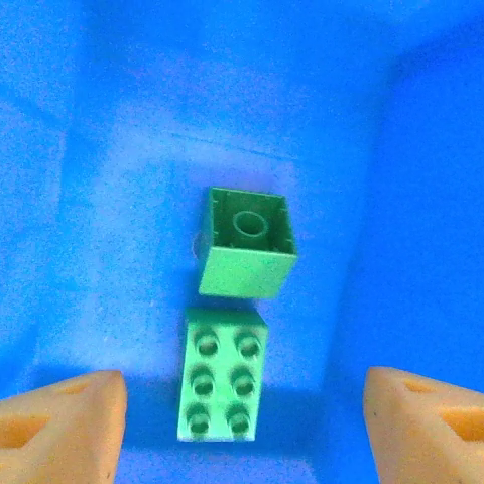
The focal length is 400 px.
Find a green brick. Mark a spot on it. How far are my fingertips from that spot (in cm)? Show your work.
Where the fingertips would meet: pixel (243, 391), depth ~ 9.3 cm
Green brick: pixel (225, 340), depth ~ 15.1 cm
Ahead = object depth - fingertip depth = 15.1 - 9.3 = 5.8 cm
Right of the fingertips ~ -0.6 cm
Down from the fingertips ~ 0.2 cm
Straight-line distance = sqrt(ahead**2 + right**2 + down**2) = sqrt(5.8**2 + (-0.6)**2 + 0.2**2) = 5.8 cm
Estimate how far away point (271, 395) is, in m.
0.18
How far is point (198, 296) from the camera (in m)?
0.17
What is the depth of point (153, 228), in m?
0.16
